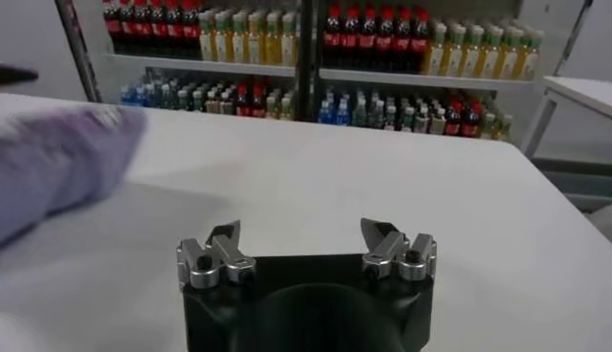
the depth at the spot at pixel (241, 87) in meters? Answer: Roughly 1.48 m.
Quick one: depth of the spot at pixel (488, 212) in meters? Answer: Roughly 0.42 m.
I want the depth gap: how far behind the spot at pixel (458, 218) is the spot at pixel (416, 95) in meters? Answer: Roughly 1.16 m.
